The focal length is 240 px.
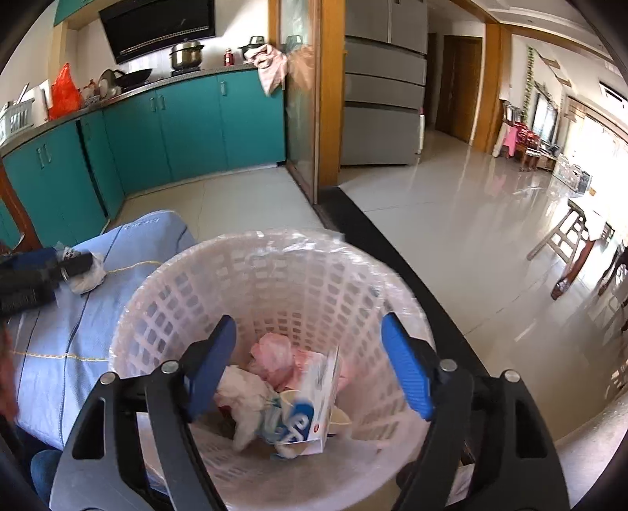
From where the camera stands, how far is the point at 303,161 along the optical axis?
1311mm

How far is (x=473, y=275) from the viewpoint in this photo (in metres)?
0.905

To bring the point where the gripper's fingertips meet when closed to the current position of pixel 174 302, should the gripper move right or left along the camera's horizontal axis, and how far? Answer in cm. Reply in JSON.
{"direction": "left", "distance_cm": 14.1}

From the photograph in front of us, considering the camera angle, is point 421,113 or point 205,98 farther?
point 421,113

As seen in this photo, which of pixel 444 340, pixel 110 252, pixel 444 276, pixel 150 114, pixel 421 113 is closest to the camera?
pixel 110 252

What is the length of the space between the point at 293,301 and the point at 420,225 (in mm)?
1075

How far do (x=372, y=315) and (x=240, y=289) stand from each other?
0.513ft

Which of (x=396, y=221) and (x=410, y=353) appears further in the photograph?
(x=396, y=221)

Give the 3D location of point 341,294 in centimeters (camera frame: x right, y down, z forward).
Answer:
(3.6, 4.6, 27.7)

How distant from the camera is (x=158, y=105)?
1.087 m

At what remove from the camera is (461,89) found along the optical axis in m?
2.819

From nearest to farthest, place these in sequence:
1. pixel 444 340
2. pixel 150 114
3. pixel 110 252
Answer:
1. pixel 110 252
2. pixel 444 340
3. pixel 150 114

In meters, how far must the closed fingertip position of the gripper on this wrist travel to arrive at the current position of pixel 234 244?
0.163

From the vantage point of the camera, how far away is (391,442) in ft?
0.430

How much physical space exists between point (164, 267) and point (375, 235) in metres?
0.954

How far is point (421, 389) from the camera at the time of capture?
2.59 inches

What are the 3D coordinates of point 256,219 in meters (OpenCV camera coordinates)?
(-0.263, -0.177, 1.166)

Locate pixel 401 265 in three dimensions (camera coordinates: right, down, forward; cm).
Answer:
(35.9, 4.1, 90.9)

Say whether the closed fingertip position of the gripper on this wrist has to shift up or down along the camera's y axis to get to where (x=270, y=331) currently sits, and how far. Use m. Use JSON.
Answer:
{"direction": "down", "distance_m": 0.075}

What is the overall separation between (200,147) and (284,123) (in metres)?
0.595

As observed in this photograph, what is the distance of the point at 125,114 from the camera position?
101.7 centimetres

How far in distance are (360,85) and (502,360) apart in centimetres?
166.9

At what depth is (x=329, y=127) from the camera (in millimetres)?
1120

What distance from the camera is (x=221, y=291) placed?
26.7cm

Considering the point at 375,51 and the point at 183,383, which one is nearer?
the point at 183,383

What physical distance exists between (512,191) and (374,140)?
161.9 cm

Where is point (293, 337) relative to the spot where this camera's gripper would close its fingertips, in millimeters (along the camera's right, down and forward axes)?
(-27, 86, 215)
